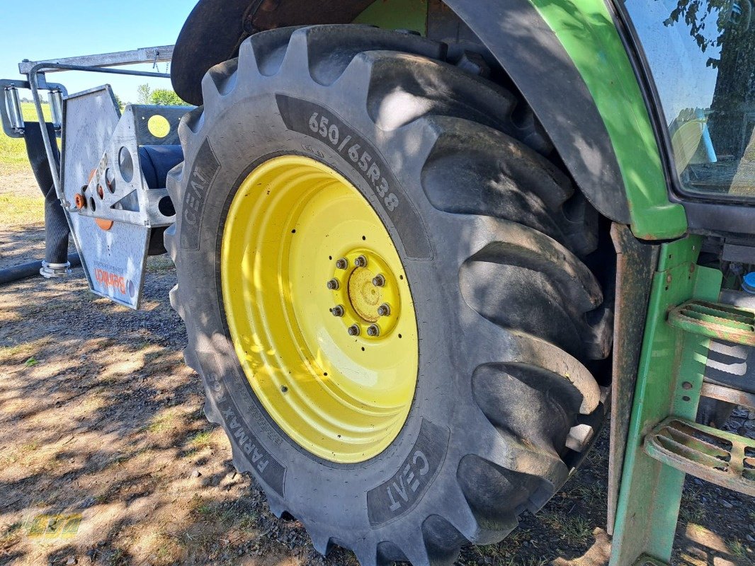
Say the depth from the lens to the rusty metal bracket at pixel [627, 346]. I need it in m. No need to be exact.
2.2
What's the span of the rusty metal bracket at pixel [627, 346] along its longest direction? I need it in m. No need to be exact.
0.9
